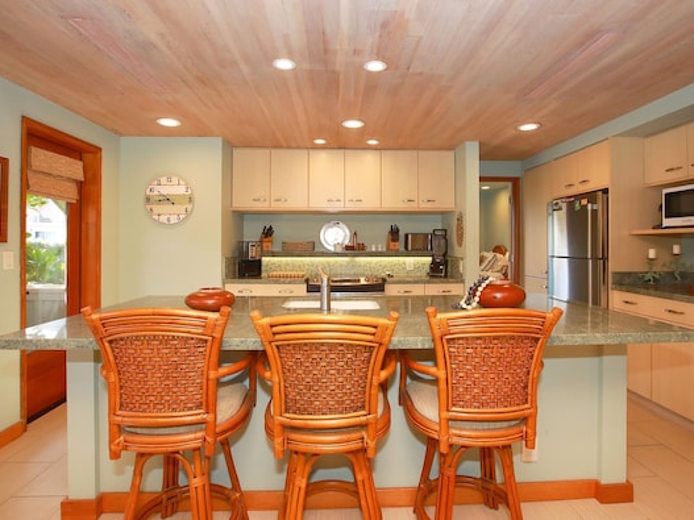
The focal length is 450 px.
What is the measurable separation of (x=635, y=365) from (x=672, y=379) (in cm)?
39

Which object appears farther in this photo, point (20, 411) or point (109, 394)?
point (20, 411)

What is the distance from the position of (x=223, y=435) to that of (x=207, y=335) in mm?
389

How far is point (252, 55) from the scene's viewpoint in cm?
241

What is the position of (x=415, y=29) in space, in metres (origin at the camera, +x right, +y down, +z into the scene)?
(0.32, -1.08, 2.12)

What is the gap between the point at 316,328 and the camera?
4.42ft

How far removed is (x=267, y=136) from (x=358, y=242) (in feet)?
5.21

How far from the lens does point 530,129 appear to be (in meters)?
3.84

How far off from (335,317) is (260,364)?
1.61ft

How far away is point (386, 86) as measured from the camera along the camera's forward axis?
283 centimetres

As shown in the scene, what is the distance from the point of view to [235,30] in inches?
84.4

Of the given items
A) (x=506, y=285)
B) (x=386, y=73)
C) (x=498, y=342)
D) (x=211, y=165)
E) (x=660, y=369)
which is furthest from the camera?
(x=211, y=165)

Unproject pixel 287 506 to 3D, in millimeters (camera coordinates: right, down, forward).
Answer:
(-196, 819, 1510)

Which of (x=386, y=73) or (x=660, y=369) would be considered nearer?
(x=386, y=73)

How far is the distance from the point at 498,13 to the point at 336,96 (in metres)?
1.29

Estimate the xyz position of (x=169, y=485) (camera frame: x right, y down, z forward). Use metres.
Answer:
(-0.77, 0.98, 1.98)

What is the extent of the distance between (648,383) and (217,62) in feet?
12.1

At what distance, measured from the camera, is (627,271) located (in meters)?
3.73

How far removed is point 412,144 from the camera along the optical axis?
436cm

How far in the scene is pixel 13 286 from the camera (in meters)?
2.93

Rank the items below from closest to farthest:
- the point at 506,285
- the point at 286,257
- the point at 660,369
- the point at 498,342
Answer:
the point at 498,342, the point at 506,285, the point at 660,369, the point at 286,257

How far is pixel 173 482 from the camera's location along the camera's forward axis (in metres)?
2.00

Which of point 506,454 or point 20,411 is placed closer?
point 506,454
